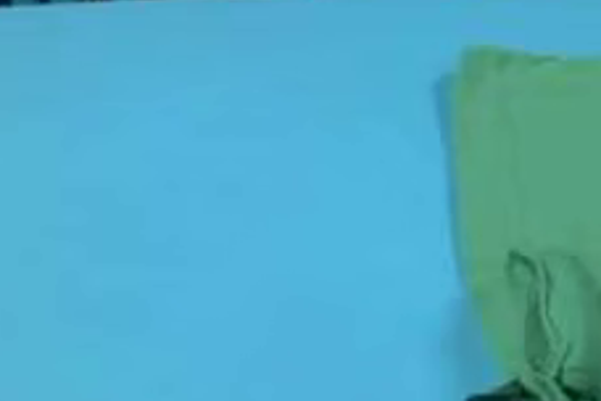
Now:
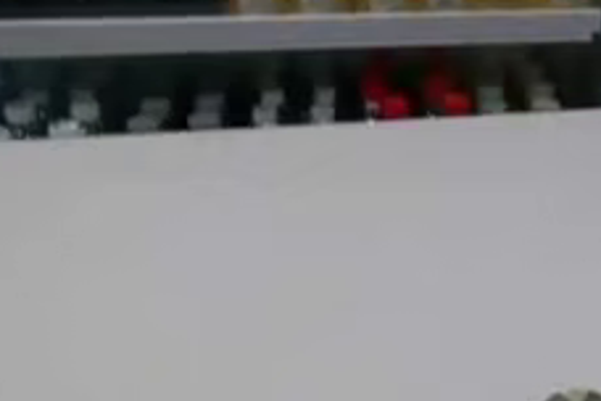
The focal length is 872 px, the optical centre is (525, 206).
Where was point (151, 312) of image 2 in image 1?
[129, 170]
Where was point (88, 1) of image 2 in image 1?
out of view
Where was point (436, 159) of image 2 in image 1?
[442, 19]
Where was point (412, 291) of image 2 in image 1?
[398, 150]
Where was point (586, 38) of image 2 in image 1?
out of view
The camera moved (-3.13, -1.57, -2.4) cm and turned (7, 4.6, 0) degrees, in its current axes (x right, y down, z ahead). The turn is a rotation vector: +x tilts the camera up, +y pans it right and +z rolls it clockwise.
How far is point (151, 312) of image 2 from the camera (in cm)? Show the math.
In image 1: (129, 170)
Lens distortion: small
With the camera's turn undone = (129, 170) rotated by (-7, -4.6, 0) degrees = (40, 277)
Disparity in x = 40 - 151 = -111 px
Pixels from centre = 40 - 525 = -485 px
Depth = (focal length · move right - pixels from centre · move ahead) / disparity = (872 · (-3.13) - (-485) · (-2.4)) / (-111) = (-2729.36 - 1164) / (-111) = -3893.36 / (-111) = 35.1 cm
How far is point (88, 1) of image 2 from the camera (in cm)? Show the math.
In image 1: out of view, so can't triangulate
Depth by eye ≈ 94.6 cm
